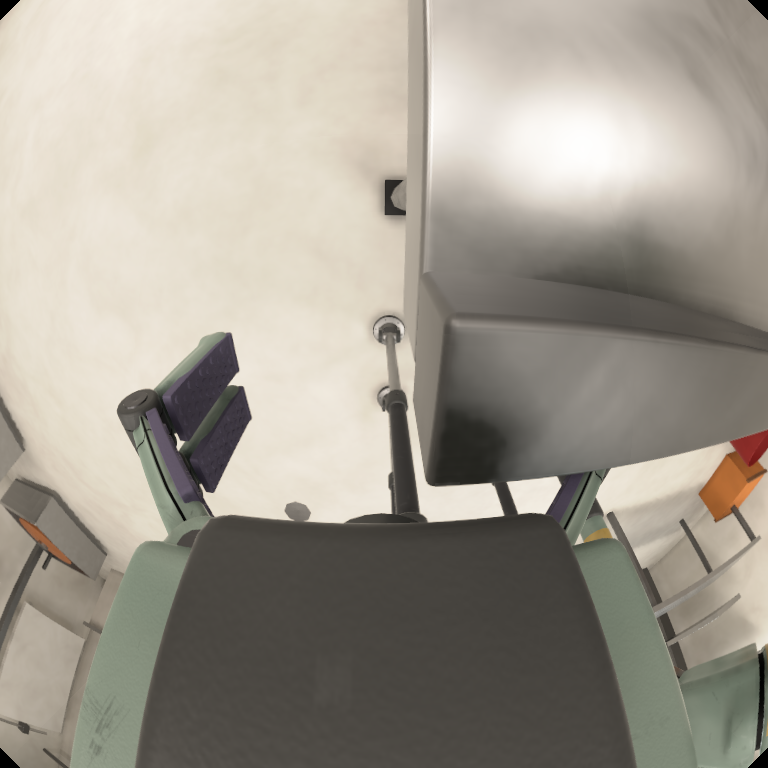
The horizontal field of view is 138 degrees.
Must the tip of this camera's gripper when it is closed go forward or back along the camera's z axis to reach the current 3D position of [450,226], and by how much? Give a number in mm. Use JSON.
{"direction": "back", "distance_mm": 72}

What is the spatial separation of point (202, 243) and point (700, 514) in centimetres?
471.0

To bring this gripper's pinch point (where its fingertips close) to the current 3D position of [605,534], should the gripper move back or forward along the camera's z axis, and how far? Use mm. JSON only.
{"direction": "forward", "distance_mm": 211}

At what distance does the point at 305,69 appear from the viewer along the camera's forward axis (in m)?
0.544

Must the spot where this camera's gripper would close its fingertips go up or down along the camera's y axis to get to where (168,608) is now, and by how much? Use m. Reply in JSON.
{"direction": "down", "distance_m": 0.034}

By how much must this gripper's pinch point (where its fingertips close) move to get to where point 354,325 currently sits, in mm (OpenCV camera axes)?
(-89, -178, 837)

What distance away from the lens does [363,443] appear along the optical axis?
1.230 meters

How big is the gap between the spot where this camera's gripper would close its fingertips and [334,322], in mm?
864

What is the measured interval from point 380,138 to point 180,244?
678 millimetres

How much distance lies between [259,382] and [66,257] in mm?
1016

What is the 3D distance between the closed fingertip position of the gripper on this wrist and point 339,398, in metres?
0.995

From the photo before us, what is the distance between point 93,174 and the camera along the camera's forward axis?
1.974ft

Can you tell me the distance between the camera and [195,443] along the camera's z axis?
0.100 metres

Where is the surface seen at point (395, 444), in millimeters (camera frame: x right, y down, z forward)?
(19, 102, 531)

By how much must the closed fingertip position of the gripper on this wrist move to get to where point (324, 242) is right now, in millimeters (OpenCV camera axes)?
(-166, -397, 698)

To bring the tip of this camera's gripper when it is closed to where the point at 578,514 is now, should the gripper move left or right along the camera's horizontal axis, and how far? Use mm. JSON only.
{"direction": "right", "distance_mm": 51}

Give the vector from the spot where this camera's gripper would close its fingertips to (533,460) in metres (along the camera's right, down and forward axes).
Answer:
(0.031, 0.018, -0.077)

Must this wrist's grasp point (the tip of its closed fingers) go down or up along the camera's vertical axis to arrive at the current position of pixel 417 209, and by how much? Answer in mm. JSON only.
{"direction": "up", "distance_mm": 37}

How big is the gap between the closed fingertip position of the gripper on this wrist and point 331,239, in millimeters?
816

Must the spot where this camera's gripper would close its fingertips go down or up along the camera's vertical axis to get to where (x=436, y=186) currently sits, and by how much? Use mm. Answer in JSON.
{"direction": "up", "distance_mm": 37}
